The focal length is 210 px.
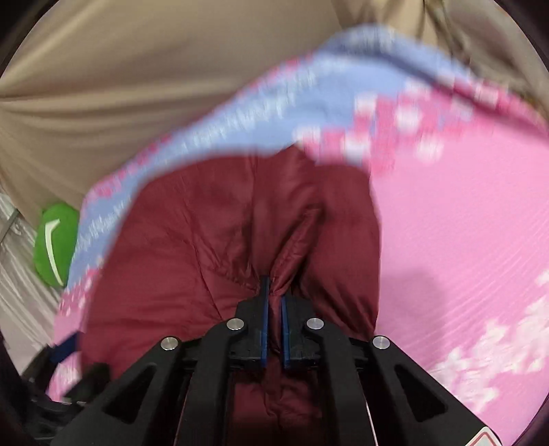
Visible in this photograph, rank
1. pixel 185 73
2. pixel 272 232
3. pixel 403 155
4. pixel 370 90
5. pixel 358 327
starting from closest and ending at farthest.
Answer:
pixel 358 327 → pixel 272 232 → pixel 403 155 → pixel 370 90 → pixel 185 73

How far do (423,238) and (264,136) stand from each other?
0.922 ft

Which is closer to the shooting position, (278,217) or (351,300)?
(351,300)

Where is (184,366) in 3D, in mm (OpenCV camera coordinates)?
(-33, 49, 61)

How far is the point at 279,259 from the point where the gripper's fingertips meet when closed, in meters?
0.022

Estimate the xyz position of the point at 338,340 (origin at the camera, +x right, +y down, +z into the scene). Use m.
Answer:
(0.022, 0.039, 0.066)

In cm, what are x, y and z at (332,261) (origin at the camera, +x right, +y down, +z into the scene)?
(3.0, 1.6, 11.3)

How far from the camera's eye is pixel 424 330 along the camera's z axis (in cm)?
10.4

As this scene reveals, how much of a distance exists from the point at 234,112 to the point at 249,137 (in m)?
0.125

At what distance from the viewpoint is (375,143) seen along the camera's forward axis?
216 millimetres

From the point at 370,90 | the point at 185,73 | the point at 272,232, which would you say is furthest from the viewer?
the point at 185,73

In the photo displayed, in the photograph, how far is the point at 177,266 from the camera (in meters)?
0.148

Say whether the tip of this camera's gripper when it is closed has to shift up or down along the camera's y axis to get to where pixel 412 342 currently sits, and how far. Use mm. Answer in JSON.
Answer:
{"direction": "down", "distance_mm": 36}

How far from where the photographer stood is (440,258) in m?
0.125

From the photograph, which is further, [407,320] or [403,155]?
[403,155]

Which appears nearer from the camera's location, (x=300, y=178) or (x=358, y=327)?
(x=358, y=327)

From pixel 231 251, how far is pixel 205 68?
0.453 metres

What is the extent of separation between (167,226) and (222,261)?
6.5 cm

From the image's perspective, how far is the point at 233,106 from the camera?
1.379ft

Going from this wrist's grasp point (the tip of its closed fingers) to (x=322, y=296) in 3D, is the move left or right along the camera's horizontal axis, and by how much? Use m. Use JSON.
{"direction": "right", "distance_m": 0.023}

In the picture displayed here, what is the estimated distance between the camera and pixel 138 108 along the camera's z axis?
0.374 m

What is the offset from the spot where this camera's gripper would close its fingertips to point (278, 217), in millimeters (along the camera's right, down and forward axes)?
(0, -45, 6)

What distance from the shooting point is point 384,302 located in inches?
5.13

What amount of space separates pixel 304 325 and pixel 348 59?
44.6cm

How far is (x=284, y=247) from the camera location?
12.4 cm

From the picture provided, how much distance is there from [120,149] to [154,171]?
0.176m

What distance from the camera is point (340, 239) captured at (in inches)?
4.71
